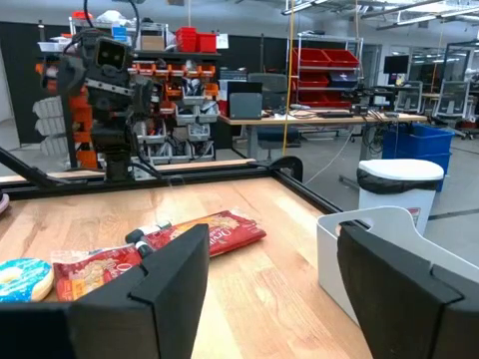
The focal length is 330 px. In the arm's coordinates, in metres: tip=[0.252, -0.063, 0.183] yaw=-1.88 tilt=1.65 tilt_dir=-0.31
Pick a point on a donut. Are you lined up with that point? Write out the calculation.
Donut: at (16, 280)
Where the gripper would land, going straight down: below the picture
Offset right in the picture ≈ -0.254 m
Offset up in the picture ≈ 0.207 m
Picture right, in the arm's axes = (cos(yaw), sin(yaw)) = (cos(-1.88), sin(-1.88)) = (-0.304, -0.953)
Picture up, in the arm's axes = (-sin(yaw), cos(yaw)) = (0.953, -0.304)
Move = offset right × picture right + offset up × picture up = -0.254 × (-0.304, -0.953) + 0.207 × (0.953, -0.304) = (0.274, 0.179) m
Goal = tip + move = (0.252, -0.063) + (0.274, 0.179) = (0.526, 0.116) m
Length of the move = √(0.274² + 0.179²) = 0.327 m
Lined up (within 0.02 m)? 0.327 ≥ 0.02, so no
